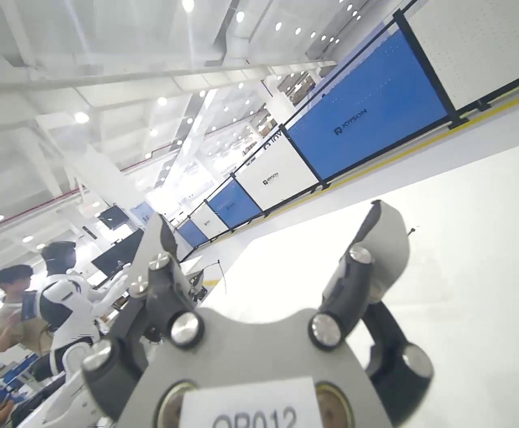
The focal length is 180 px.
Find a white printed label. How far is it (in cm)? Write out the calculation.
Pixel: (247, 405)
Edges: (182, 402), (317, 402)
Size in the image = 317 - 182 = 135 px
Real size ≈ 3.4 cm
Depth = focal length × real size / size in the image = 180 × 3.4 / 135 = 4.5 cm
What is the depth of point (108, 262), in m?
2.34
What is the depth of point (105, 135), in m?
3.77
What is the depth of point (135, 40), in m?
3.14
